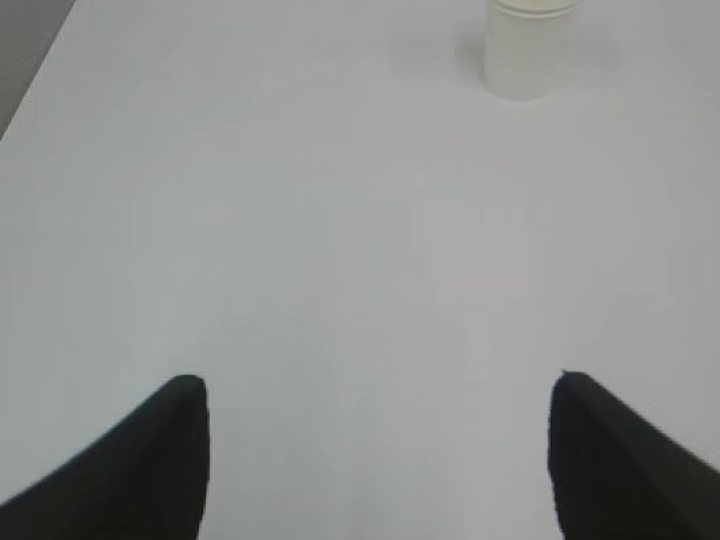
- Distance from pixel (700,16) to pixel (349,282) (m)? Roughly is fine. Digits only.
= 0.42
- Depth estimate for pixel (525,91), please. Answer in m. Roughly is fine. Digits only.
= 0.52
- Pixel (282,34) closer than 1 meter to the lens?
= Yes.
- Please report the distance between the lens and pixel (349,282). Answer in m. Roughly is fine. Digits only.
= 0.43
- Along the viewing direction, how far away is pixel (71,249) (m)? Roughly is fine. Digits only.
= 0.46
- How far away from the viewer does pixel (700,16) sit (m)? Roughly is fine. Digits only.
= 0.59
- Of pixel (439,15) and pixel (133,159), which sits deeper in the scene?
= pixel (439,15)
